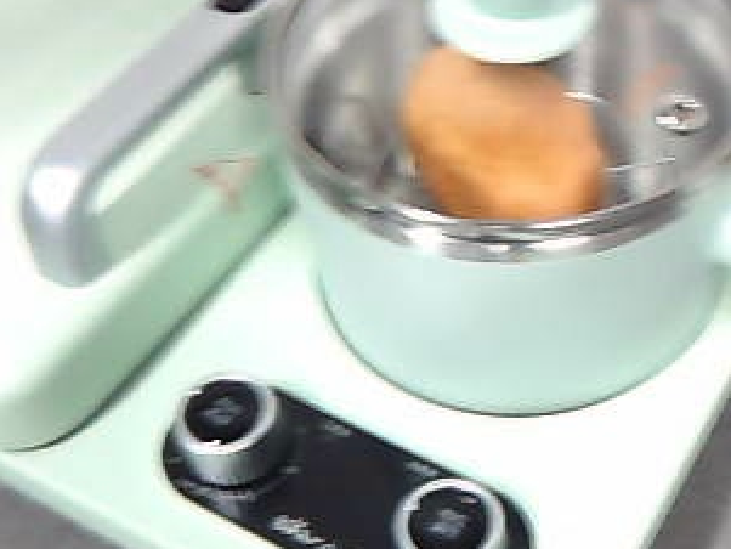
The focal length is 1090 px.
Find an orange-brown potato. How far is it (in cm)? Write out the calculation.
Location: (508, 149)
Edges: (403, 127), (599, 145)
Apparent size = sqrt((599 - 403)^2 + (145 - 127)^2) = 197 px
Actual size: about 6.4 cm
Distance = focal length * actual size / apparent size = 1090 * 6.4 / 197 = 35.4 cm
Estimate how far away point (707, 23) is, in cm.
36.2
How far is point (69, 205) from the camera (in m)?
0.352
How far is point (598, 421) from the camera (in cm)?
37.8
